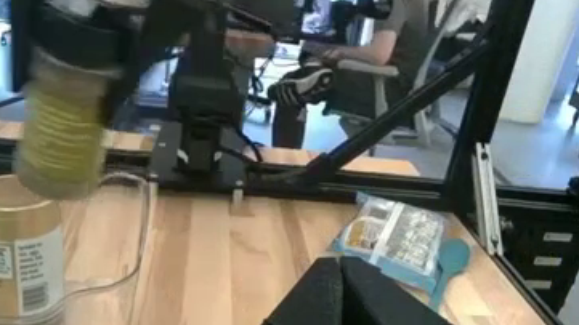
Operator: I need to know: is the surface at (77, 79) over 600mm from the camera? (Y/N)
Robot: N.
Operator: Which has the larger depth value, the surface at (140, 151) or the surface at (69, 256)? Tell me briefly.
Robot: the surface at (140, 151)
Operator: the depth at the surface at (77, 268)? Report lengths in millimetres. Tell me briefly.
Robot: Estimated at 492mm.
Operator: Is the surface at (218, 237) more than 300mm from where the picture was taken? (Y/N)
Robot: Y.
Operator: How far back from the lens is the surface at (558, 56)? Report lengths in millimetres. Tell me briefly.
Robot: 3747mm.
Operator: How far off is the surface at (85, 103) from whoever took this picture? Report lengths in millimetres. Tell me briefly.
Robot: The depth is 264mm.
